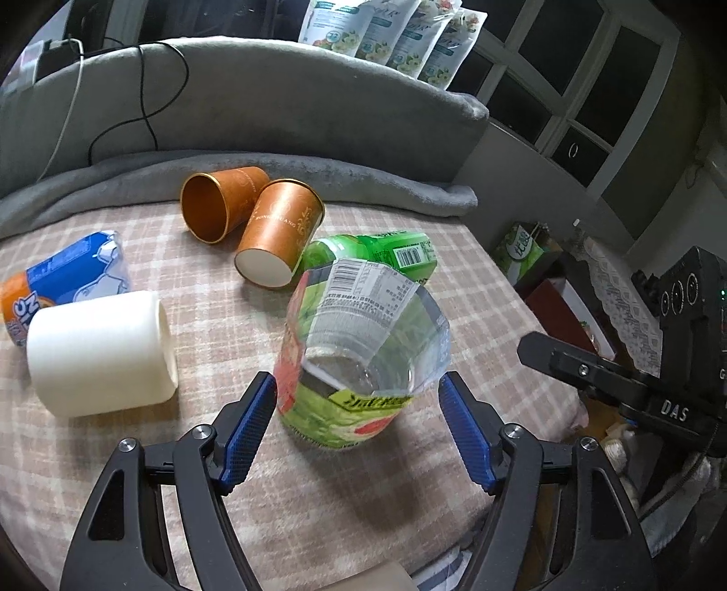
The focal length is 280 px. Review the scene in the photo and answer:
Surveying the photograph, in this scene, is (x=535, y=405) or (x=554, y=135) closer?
(x=535, y=405)

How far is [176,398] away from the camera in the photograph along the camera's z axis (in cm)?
15.1

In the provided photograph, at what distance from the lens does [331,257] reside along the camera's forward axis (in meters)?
0.196

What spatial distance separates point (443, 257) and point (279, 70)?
0.315 m

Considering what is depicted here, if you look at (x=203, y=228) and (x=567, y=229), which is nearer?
(x=203, y=228)

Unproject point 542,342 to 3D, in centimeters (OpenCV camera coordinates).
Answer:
(9.0, 2.0, 11.4)

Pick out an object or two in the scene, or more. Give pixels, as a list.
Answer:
- green cup (377,255)
- cut-off bottle cup (359,364)
- white cup (100,355)

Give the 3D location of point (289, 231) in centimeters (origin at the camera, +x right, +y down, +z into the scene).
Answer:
(-5.4, -5.6, 21.1)

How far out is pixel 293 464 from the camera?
152mm

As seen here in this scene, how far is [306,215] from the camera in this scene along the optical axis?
9.00 inches

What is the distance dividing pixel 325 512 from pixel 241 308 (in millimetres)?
165

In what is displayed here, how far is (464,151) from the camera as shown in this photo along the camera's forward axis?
0.406 metres

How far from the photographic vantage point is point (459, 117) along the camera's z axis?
1.129 ft

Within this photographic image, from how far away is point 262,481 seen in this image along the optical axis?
0.455 feet

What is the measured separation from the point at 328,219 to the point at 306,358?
25.2 centimetres

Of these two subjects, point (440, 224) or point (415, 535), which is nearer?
point (415, 535)

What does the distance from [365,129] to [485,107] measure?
22.4 centimetres

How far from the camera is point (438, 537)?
0.140m
